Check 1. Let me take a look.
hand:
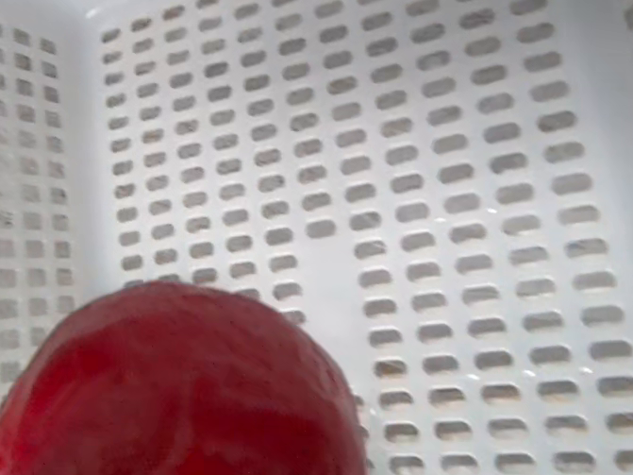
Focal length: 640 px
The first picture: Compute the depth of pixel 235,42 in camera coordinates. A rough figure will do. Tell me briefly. About 248 mm from the camera.
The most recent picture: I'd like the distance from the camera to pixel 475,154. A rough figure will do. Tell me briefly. Around 227 mm.
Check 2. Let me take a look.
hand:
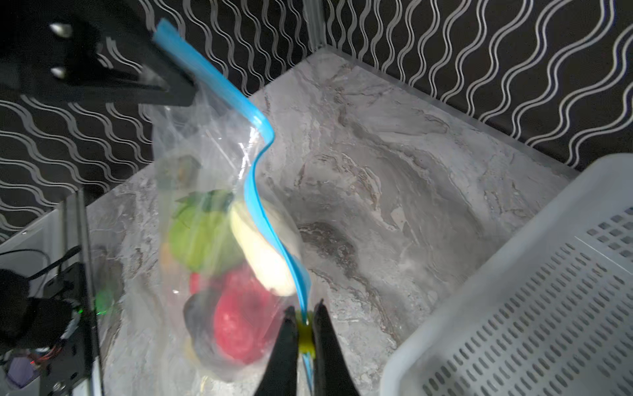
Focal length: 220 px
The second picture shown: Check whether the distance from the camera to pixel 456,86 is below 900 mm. yep
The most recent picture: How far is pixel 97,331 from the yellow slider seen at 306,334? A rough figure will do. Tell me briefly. Around 461 mm.
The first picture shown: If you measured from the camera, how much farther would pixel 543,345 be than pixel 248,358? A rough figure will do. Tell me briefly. Approximately 135 mm.
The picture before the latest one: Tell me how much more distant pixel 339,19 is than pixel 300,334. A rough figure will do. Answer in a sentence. That's about 145 mm.
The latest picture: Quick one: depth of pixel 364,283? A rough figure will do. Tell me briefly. Looks like 311 mm.
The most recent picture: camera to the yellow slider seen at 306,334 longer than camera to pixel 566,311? nope
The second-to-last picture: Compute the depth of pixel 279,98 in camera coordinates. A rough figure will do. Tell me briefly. Looks like 243 mm.
